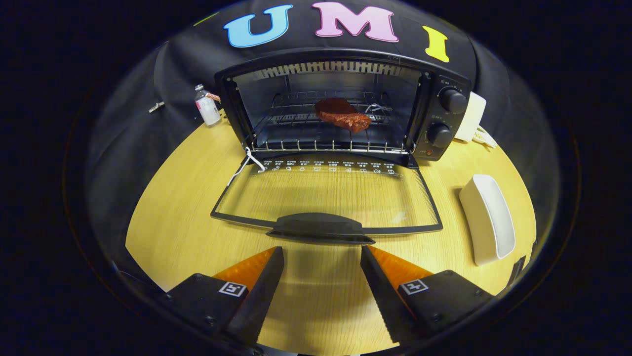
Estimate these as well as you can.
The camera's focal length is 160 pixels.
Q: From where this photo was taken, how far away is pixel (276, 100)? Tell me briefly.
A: 29.5 centimeters.
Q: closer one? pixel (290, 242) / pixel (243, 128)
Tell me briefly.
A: Should be pixel (290, 242).
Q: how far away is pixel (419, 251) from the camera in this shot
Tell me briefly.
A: It's about 15.1 centimeters away.
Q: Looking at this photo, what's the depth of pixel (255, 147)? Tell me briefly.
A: I'd say 24.4 centimeters.
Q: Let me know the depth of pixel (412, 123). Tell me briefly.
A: Roughly 17.7 centimeters from the viewpoint.
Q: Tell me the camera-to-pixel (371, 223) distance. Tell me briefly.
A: 18.1 centimeters, roughly.
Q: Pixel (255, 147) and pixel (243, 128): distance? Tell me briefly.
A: 4.4 centimeters or so.
